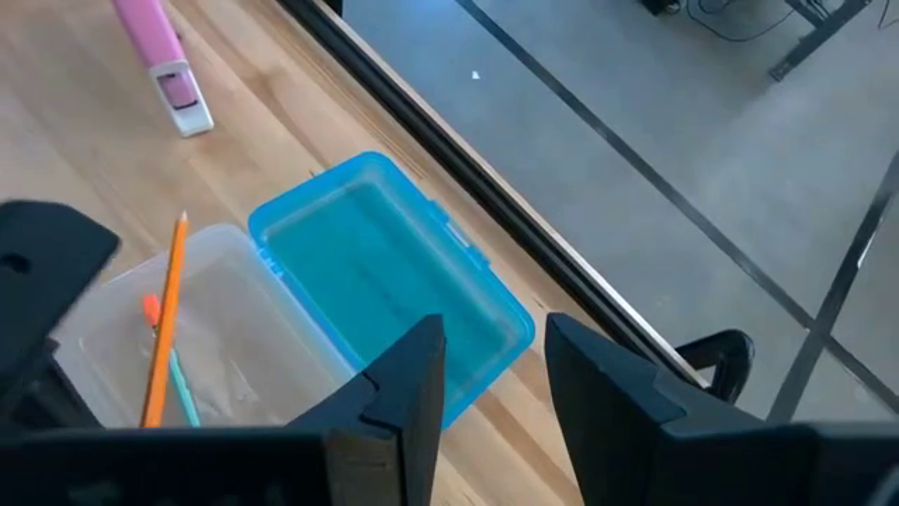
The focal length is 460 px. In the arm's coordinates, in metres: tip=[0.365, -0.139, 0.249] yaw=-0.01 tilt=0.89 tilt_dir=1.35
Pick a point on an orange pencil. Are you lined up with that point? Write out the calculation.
Orange pencil: pixel (158, 384)
Spot straight below the gripper: (384, 448)
Error right in the image ≈ -0.111 m
Error up in the image ≈ 0.008 m
Image right, in the arm's axes = (cos(yaw), sin(yaw)) = (cos(-0.01), sin(-0.01)) = (1.000, -0.010)
Image up, in the arm's axes = (-sin(yaw), cos(yaw)) = (0.010, 1.000)
Move = error right × image right + error up × image up = -0.111 × (1.000, -0.010) + 0.008 × (0.010, 1.000) = (-0.111, 0.009) m
New position = tip + move = (0.365, -0.139) + (-0.111, 0.009) = (0.254, -0.130) m
Distance to move = √((-0.111)² + 0.009²) = 0.111 m
Lined up (within 0.02 m)? 0.111 ≥ 0.02, so no
